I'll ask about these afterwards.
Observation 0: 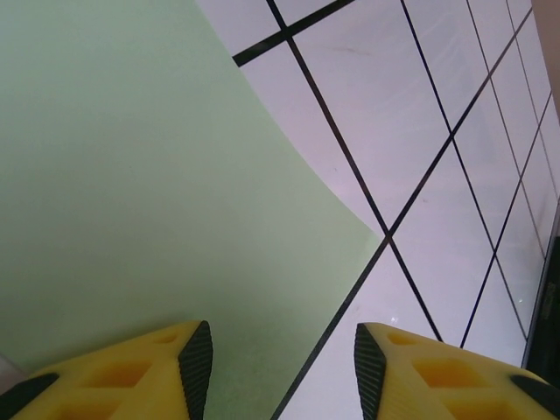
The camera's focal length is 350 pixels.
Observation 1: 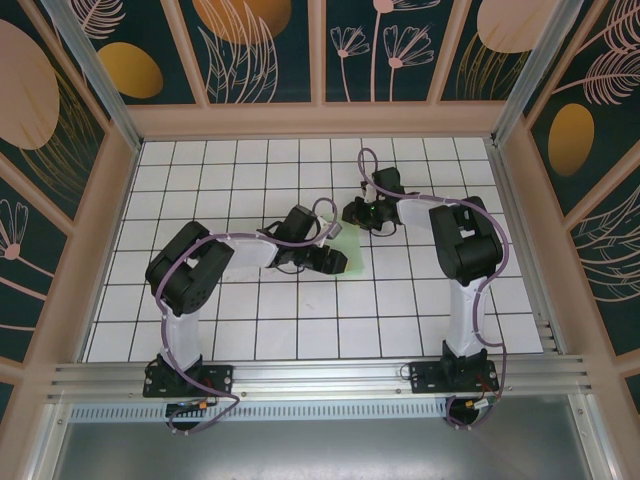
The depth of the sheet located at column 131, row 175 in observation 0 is 3.6 in.
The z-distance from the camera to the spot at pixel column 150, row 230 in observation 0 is 3.6 in.
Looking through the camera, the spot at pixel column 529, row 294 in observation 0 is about 12.0 in away.
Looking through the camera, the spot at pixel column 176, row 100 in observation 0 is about 3.9 in away.
